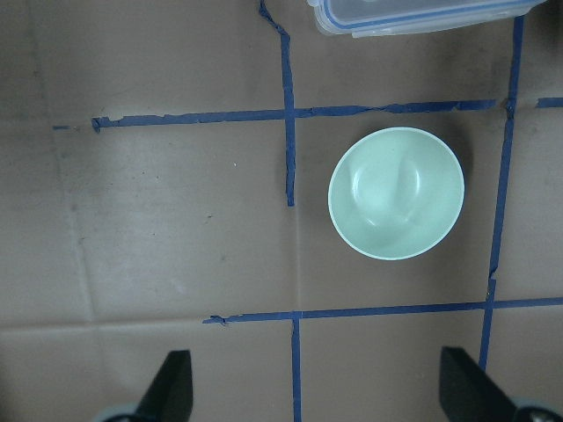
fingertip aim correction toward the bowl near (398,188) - 5 inches right, 2 inches up.
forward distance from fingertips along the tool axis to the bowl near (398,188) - 12 inches.
